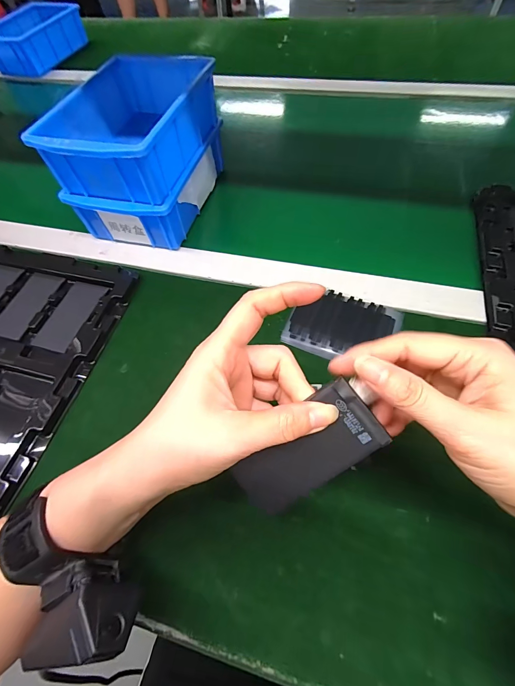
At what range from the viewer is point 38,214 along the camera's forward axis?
0.871 meters

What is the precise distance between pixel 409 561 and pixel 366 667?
6.7cm

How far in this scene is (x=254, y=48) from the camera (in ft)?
2.344

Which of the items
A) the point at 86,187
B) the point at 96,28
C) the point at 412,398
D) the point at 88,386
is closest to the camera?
the point at 412,398

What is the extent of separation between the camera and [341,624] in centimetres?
21.1

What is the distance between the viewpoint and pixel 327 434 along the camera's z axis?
0.598 ft

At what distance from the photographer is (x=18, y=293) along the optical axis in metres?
0.373

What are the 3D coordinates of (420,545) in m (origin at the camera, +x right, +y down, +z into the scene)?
(0.117, 0.145, 0.232)

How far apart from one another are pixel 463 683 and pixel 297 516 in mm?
131

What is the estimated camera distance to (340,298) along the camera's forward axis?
335 mm

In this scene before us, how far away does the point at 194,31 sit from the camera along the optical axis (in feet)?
2.515

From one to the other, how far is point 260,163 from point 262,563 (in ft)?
1.594

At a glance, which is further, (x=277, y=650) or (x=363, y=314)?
(x=363, y=314)

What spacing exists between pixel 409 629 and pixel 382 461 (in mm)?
102

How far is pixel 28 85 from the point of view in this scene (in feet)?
2.421

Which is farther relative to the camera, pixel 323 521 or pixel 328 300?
pixel 328 300

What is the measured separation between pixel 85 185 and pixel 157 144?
97 millimetres

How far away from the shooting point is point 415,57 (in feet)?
2.109

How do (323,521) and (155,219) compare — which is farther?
(155,219)

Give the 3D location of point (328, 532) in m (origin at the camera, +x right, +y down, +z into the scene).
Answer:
(0.052, 0.140, 0.238)

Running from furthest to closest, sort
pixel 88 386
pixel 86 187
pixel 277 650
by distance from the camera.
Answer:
pixel 86 187
pixel 88 386
pixel 277 650

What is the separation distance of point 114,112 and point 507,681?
646 mm

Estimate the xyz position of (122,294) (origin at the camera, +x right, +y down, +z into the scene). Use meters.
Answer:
(-0.152, -0.055, 0.363)
